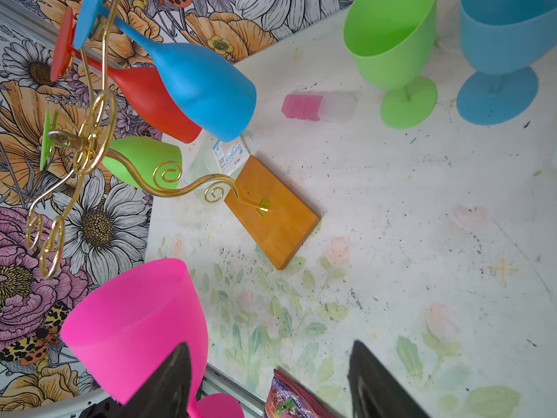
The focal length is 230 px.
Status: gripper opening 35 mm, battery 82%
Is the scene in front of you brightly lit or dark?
Brightly lit

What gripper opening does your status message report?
35 mm

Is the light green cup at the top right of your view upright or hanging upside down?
It is standing upright.

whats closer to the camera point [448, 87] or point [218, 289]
point [448, 87]

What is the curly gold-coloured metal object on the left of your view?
A rack for hanging stemmed glasses

